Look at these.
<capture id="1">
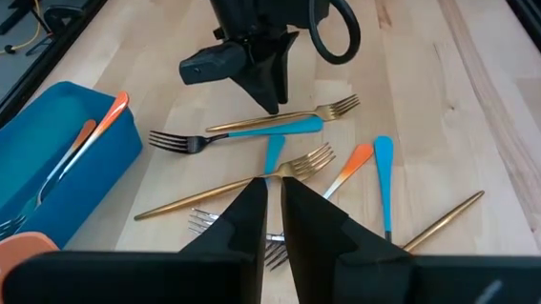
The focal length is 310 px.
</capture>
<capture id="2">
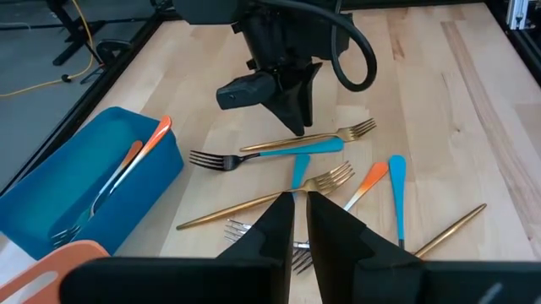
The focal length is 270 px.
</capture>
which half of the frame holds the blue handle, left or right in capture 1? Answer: right
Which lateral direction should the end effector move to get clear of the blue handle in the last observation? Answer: left
